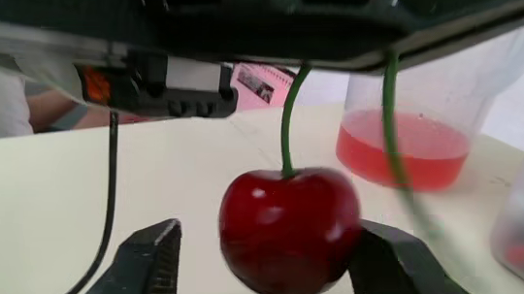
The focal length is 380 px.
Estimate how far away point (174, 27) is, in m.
0.072
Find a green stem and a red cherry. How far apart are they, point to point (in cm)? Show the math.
Green stem: at (288, 172), depth ~ 8.8 cm
Red cherry: at (290, 230), depth ~ 7.8 cm
Gap in the image plane ~ 1.3 cm
Depth gap = 8.8 - 7.8 = 1.0 cm
Total distance = sqrt(gap in the image plane**2 + depth gap**2) = sqrt(1.3**2 + 1.0**2) = 1.6 cm
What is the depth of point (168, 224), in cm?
10.1
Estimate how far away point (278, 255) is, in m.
0.079
